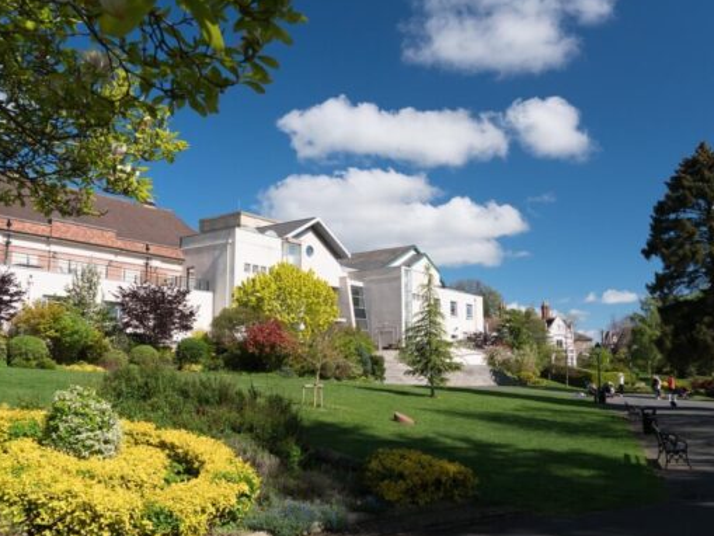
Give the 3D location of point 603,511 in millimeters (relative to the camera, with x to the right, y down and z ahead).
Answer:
(3708, 3654, 9665)

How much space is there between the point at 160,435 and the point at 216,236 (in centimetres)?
3573

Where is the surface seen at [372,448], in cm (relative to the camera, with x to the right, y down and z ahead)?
(32, 359, 1305)

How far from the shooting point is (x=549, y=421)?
20991mm

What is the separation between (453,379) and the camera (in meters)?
43.7

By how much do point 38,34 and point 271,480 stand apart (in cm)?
658

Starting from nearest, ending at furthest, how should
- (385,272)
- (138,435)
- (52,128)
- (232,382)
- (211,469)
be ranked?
(52,128) < (211,469) < (138,435) < (232,382) < (385,272)

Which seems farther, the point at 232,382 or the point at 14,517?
the point at 232,382

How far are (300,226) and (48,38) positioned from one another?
4406 cm

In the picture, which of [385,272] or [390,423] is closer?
[390,423]

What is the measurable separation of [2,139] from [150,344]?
2931cm

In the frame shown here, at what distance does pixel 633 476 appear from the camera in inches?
492

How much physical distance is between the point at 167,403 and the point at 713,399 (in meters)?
41.9

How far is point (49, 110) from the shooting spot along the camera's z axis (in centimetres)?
574

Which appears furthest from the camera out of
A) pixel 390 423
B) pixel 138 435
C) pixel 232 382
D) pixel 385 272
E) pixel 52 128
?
pixel 385 272

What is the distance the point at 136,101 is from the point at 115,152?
7.44ft

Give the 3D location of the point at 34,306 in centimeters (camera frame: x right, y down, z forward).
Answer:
(-1453, 175, 3031)

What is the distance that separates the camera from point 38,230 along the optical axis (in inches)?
1526

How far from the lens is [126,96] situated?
14.5ft

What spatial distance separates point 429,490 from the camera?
31.0 ft

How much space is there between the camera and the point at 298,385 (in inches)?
996

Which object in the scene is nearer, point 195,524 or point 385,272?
point 195,524

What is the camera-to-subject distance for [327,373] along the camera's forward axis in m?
32.3
